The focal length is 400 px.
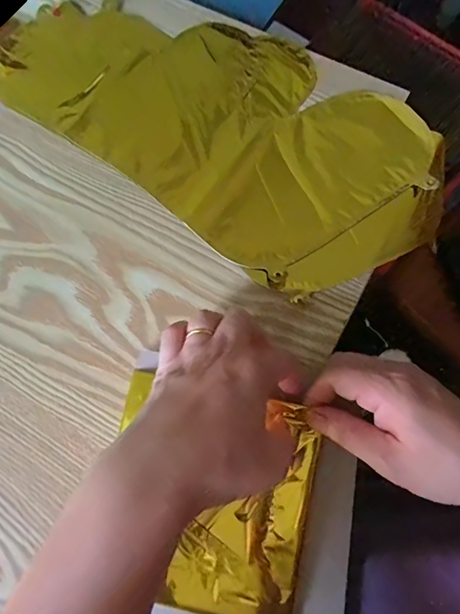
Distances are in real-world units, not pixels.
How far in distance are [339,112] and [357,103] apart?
0.64 inches

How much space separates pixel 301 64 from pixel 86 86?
20.8 cm

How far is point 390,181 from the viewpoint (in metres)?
0.354

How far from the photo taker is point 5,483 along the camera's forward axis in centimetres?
28.3

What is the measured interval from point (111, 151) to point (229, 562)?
0.334 metres

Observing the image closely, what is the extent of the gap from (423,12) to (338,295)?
189.2 centimetres

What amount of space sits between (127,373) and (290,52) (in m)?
0.339

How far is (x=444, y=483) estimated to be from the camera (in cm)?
23.1

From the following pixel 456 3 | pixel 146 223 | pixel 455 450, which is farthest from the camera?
pixel 456 3

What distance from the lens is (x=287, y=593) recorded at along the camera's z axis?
0.257 metres

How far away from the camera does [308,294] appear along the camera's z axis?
31.9 centimetres

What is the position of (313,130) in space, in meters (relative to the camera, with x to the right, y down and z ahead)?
(0.077, -0.162, 0.370)

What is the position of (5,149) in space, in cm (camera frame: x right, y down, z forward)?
(-20.5, -14.4, 36.1)

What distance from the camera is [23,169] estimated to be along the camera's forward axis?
0.355 meters

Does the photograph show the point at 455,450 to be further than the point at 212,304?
No

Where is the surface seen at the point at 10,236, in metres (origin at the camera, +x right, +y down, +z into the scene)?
(-0.186, -0.060, 0.338)

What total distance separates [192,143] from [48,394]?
0.800 ft

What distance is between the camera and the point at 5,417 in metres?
0.294

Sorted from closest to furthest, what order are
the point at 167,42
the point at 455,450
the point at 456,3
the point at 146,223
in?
the point at 455,450, the point at 146,223, the point at 167,42, the point at 456,3

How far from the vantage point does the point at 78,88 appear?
1.248 ft

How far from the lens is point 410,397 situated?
0.234 metres

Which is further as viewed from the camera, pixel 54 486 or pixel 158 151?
pixel 158 151

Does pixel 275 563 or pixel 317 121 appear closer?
pixel 275 563
